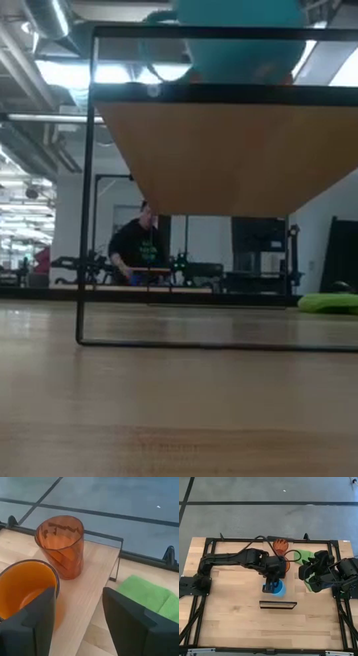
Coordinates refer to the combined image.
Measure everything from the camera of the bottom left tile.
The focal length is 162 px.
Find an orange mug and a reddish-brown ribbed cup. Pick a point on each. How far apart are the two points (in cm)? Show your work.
Orange mug: pixel (23, 589), depth ≈ 31.5 cm
Reddish-brown ribbed cup: pixel (59, 544), depth ≈ 35.0 cm
Gap in the image plane ≈ 11.6 cm
Depth gap = 35.0 − 31.5 = 3.5 cm
Distance = √(gap in the image plane² + depth gap²) = √(11.6² + 3.5²) = 12.1 cm
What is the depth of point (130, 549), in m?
1.65
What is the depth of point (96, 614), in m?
0.45
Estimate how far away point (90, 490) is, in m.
2.48
